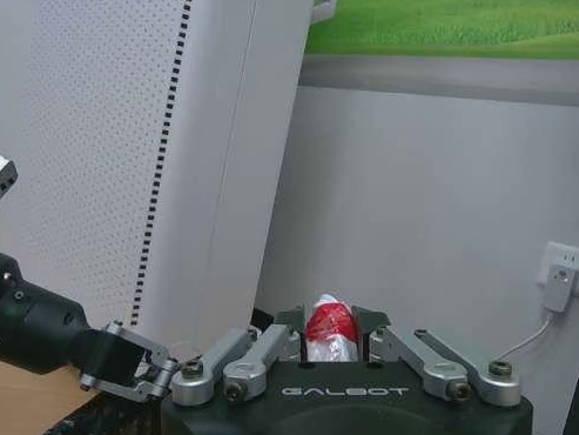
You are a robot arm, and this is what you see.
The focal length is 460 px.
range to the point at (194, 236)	80.3 centimetres
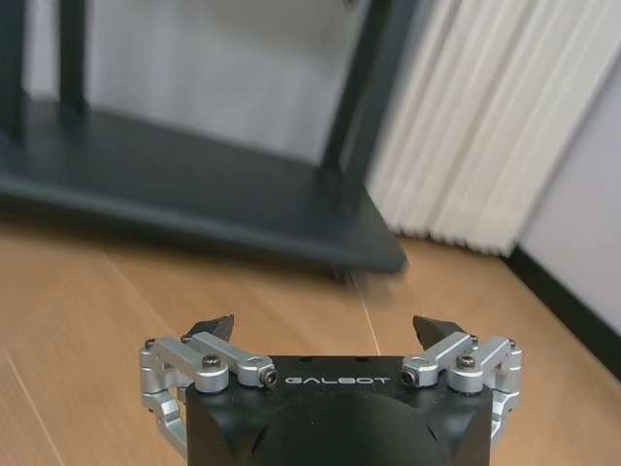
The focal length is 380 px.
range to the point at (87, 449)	29.2 centimetres
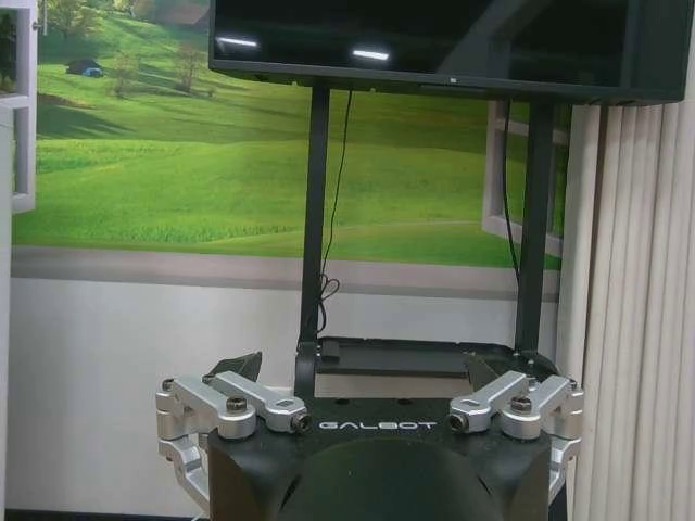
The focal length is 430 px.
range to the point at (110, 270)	111.1 centimetres
